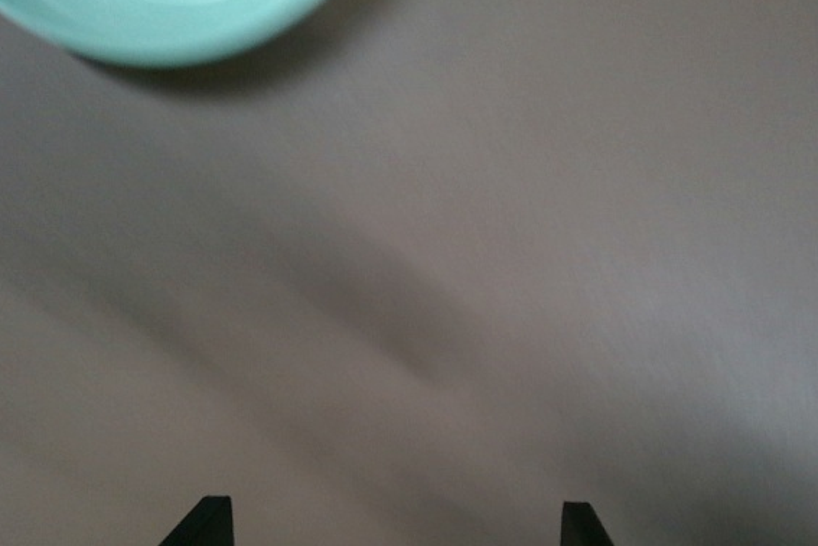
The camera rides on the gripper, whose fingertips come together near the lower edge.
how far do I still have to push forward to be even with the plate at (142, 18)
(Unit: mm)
65mm

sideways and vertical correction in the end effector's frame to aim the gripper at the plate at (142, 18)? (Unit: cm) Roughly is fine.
Left: 10cm and up: 17cm

